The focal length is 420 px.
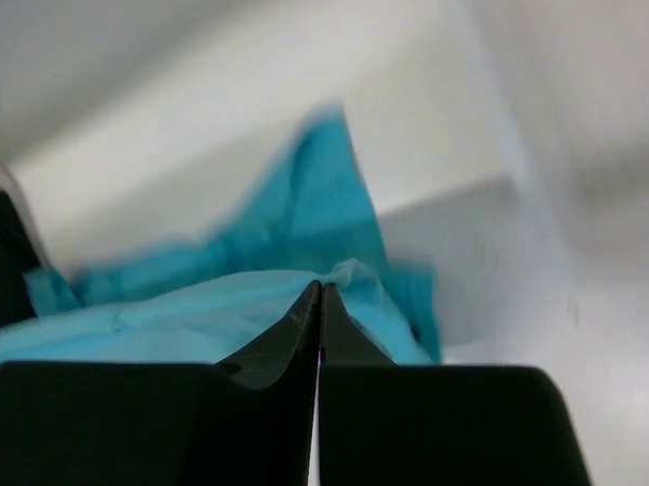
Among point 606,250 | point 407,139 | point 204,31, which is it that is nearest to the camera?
point 606,250

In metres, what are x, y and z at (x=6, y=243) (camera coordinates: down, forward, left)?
(0.000, 0.598, 0.445)

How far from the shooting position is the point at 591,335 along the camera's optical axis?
0.36 m

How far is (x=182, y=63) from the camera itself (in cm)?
50.0

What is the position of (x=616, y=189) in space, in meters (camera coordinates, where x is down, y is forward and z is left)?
(-0.045, 0.338, -0.244)

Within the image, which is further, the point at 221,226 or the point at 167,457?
the point at 221,226

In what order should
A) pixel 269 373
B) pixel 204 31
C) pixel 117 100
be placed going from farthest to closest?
pixel 117 100 > pixel 204 31 > pixel 269 373

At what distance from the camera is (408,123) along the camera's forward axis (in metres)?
0.41

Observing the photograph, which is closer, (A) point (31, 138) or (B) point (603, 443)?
(B) point (603, 443)

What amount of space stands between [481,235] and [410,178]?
0.09 meters

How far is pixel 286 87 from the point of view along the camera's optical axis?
0.45 m

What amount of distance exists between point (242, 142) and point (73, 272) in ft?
1.09

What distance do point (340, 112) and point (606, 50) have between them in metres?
0.24

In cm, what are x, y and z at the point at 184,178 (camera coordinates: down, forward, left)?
(-7.8, 51.5, 17.0)

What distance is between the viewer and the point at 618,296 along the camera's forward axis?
0.35 metres

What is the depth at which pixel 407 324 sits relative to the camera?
1.358 ft

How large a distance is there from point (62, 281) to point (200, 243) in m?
0.24

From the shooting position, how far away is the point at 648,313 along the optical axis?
1.119 ft

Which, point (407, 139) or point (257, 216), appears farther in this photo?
point (257, 216)

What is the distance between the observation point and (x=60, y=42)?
428mm

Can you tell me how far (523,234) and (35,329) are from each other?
453 millimetres

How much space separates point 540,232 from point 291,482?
0.36 meters

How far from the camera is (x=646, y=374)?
1.132 feet
